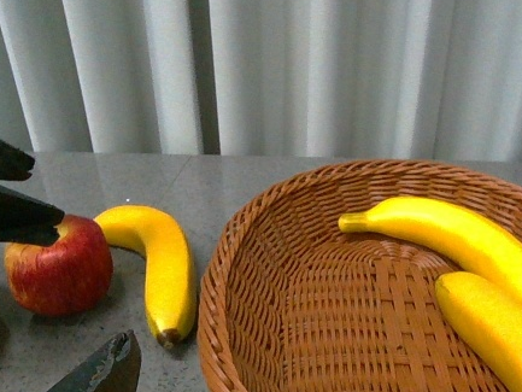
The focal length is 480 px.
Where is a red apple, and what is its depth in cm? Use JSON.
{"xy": [60, 279], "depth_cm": 32.5}
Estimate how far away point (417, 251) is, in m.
0.396
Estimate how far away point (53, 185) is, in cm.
55.7
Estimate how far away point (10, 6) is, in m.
0.557
